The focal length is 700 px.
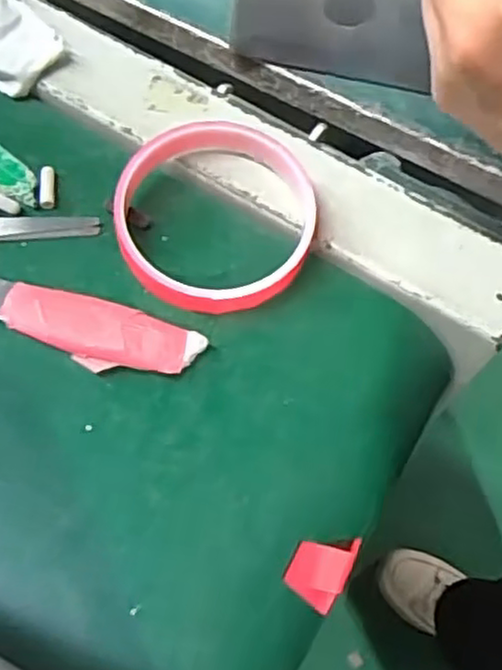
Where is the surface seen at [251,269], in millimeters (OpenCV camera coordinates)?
(0, -28, 304)

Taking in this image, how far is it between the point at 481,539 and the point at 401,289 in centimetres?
80.8

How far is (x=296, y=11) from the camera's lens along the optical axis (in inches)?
13.55

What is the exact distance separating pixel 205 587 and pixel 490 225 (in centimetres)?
19.8

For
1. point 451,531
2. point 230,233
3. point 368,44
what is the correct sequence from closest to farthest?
point 230,233 → point 368,44 → point 451,531

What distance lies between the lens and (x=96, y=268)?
0.990 feet

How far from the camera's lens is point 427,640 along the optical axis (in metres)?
0.97

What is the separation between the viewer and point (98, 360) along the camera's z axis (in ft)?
0.90

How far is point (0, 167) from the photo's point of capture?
0.32 meters

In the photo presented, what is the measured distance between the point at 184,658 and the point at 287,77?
287 mm

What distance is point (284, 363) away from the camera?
286 mm

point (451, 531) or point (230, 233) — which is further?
point (451, 531)

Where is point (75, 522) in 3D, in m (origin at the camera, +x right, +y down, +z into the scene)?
(-0.063, 0.067, 0.252)

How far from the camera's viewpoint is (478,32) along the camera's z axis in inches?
8.18

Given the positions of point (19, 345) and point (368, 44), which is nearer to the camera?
point (19, 345)

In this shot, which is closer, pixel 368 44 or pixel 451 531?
pixel 368 44

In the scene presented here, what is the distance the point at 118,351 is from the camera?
0.27 meters

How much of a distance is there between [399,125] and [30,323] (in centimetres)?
21.3

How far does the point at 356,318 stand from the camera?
29.9 cm

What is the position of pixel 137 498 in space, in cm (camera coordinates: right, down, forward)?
(-4.1, 5.9, 25.6)

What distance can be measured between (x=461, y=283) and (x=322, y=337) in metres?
0.07

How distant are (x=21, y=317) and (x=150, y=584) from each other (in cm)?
11.5

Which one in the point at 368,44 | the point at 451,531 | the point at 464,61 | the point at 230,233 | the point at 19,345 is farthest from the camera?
the point at 451,531
